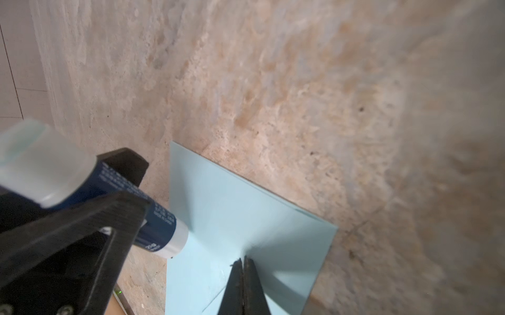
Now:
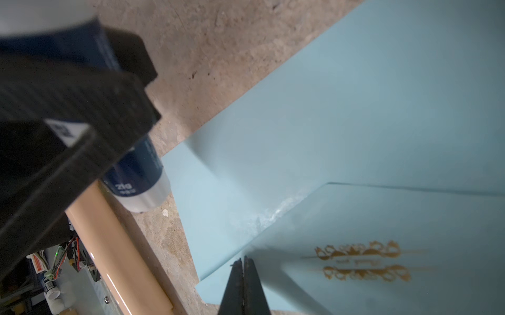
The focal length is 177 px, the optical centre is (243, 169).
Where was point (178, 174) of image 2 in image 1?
[140, 282]
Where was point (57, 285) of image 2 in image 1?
out of view
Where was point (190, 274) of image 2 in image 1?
out of view
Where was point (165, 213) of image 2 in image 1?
[142, 306]
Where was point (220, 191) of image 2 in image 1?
[154, 293]
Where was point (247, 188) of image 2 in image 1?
[161, 292]
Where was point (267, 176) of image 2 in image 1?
[164, 286]
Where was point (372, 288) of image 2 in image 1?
out of view
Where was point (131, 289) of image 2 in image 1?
out of view
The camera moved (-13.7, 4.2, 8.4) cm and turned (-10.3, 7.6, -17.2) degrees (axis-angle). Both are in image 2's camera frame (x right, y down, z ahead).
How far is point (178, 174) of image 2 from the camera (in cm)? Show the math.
Match in image 1: (140, 282)
Lens distortion: small, but non-square pixels can throw off triangulation
Depth ≈ 13.3 cm
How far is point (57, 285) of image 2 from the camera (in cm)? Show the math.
Match in image 1: out of view, so can't triangulate
Depth ≈ 51.7 cm
